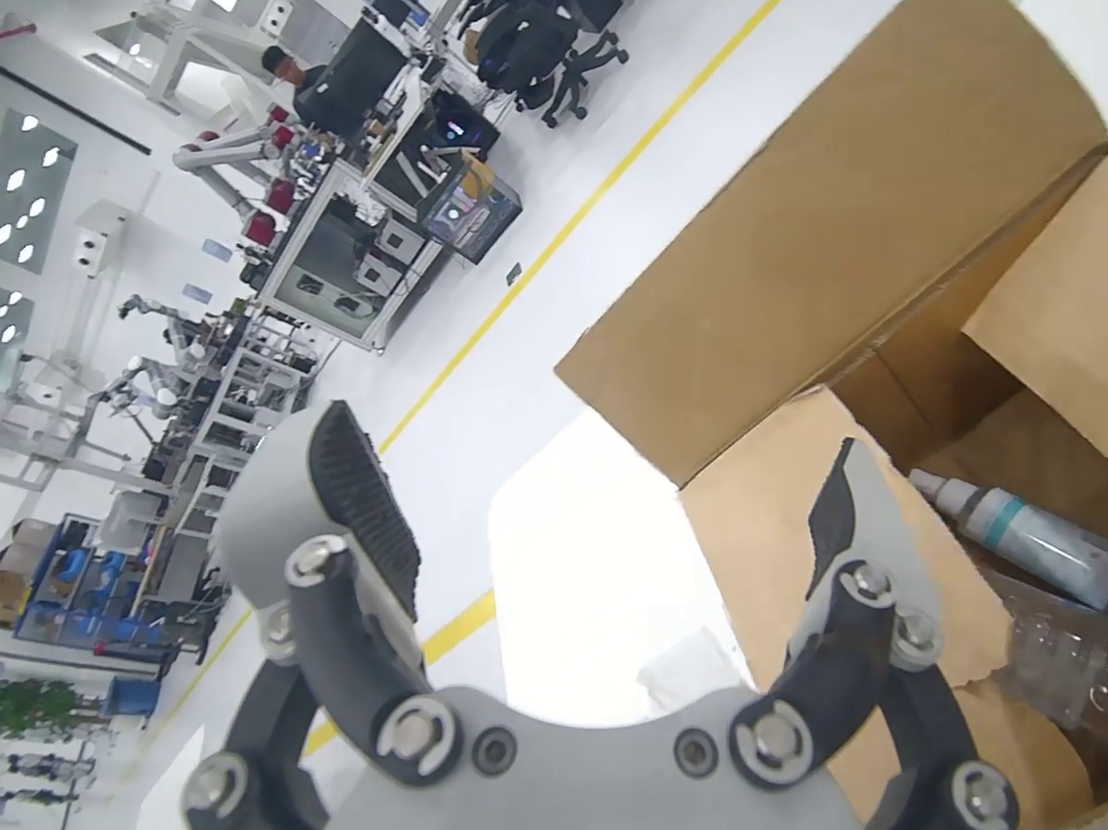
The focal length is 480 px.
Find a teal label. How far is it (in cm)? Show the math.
Position in the image: (1010, 524)
Edges: (985, 546), (1019, 499)
Apparent size = √((1019 - 985)² + (546 - 499)²) = 58 px
Physical size ≈ 3.7 cm
Depth = focal length × physical size / apparent size = 480 × 3.7 / 58 = 30.6 cm
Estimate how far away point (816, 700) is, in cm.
6.6
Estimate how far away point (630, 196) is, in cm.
201.3
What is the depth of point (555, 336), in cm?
199.4
